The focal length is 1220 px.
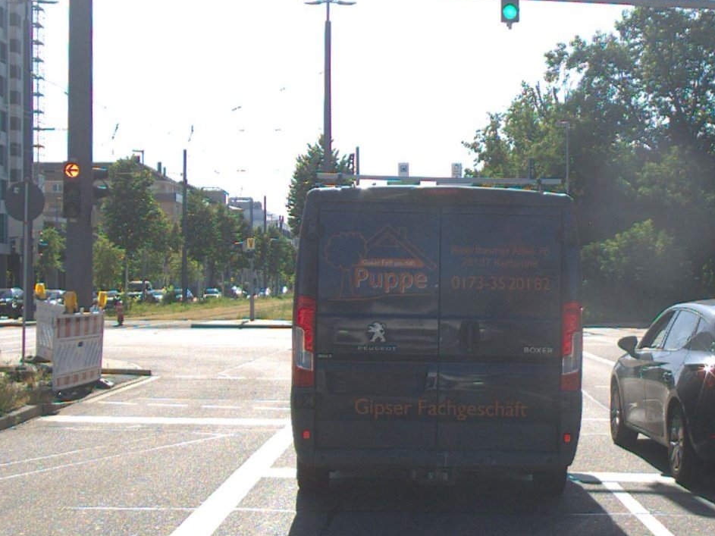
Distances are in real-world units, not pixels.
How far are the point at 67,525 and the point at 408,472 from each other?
230 cm

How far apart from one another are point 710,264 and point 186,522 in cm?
5802

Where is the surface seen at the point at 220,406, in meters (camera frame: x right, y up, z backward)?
(-1.74, -1.69, -15.85)

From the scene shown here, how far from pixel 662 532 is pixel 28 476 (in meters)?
5.11

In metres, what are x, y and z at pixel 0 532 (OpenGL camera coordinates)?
(-2.18, -1.55, -7.69)

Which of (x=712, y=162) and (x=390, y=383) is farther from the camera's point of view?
(x=712, y=162)

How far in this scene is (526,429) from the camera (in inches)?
323

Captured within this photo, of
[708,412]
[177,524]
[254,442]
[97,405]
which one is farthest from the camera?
[97,405]

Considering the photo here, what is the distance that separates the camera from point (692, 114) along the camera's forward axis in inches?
2654

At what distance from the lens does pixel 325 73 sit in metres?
49.0

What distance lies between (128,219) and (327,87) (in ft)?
63.9

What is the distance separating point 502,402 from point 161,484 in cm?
293

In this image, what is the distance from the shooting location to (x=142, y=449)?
11.6 metres

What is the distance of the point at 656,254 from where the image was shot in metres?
51.5

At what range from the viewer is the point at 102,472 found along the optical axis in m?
10.1

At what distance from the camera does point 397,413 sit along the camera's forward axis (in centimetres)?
820

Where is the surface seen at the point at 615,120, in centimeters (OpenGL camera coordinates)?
(1451, 798, -6824)

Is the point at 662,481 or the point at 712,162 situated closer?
the point at 662,481

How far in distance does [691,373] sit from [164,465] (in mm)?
4486

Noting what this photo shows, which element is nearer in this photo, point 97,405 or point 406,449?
point 406,449

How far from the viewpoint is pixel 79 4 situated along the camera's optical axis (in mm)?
18685

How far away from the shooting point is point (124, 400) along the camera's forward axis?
1649 cm

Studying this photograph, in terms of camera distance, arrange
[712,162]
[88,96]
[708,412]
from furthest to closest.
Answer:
[712,162] > [88,96] > [708,412]
